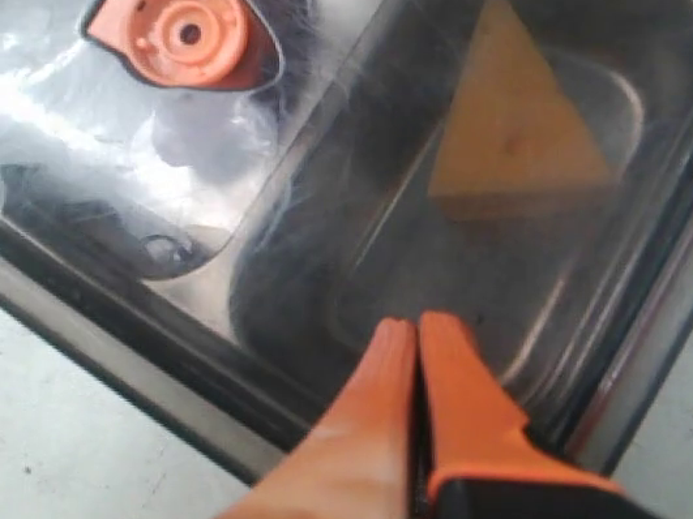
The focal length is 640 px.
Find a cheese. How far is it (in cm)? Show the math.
Position in the image: (520, 154)
Endpoints: (436, 162), (559, 85)
Span in pixels = √((559 − 436)² + (162 − 85)²) = 145 px
Physical span ≈ 4.1 cm
Depth = focal length × physical span / span in pixels = 640 × 4.1 / 145 = 18.1 cm
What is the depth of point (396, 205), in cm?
21.0
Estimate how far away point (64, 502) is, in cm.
20.5
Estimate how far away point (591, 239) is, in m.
0.19
